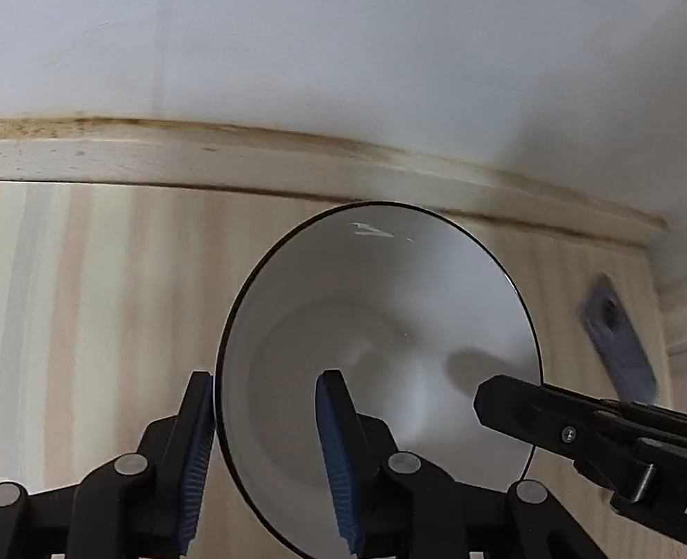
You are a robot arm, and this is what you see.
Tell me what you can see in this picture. Black gripper fingers with blue pads are positioned around a dark-rimmed white bowl on a pale striped surface, with a raised edge and a pale wall behind it and a small grey-purple object to the right.
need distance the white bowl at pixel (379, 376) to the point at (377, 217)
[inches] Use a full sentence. Measured in 3D, the distance from the white bowl at pixel (379, 376) to the point at (377, 217) is 2.6 inches.
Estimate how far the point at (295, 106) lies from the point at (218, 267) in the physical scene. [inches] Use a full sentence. A straight line from the point at (218, 267) to the point at (295, 106) would be 4.3 inches long.
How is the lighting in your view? The lighting is rather dim and soft, with shadows toward the right side.
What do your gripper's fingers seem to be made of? Mostly hard black plastic
